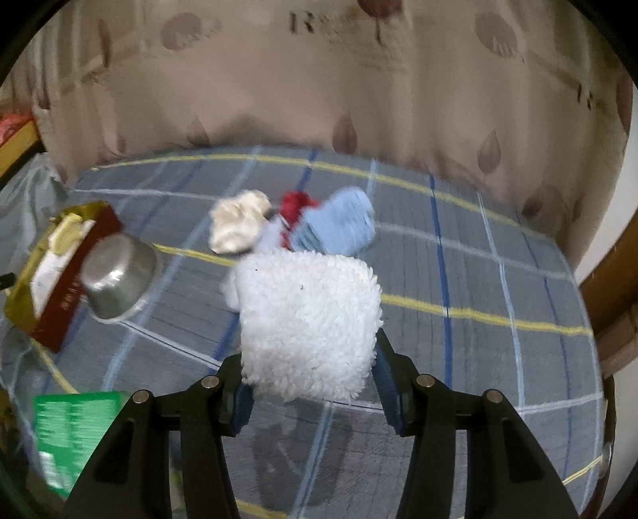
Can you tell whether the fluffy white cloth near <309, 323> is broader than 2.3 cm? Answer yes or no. yes
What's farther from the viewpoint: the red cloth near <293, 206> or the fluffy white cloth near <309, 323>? the red cloth
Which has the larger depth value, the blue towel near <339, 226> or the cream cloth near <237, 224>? the cream cloth
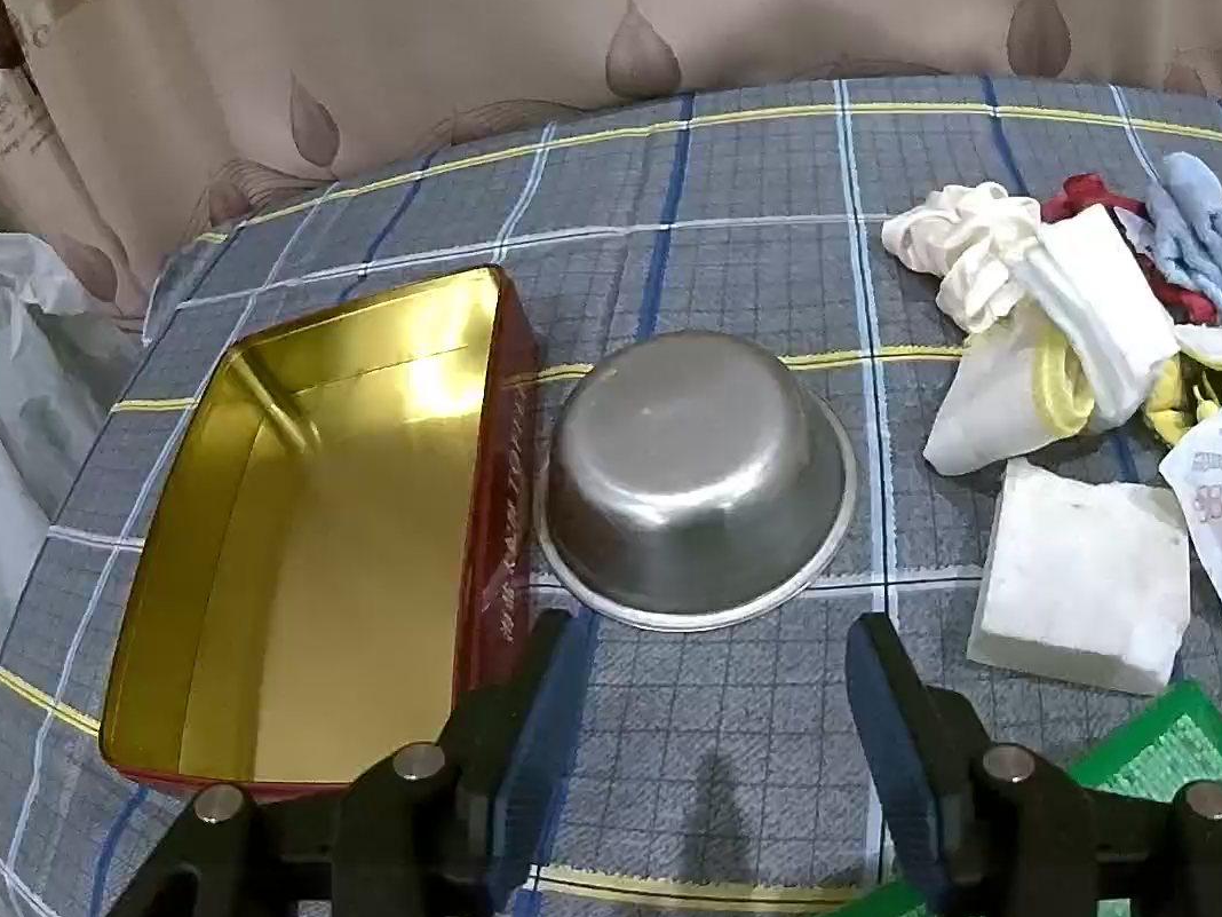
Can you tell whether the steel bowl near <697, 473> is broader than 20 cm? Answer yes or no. no
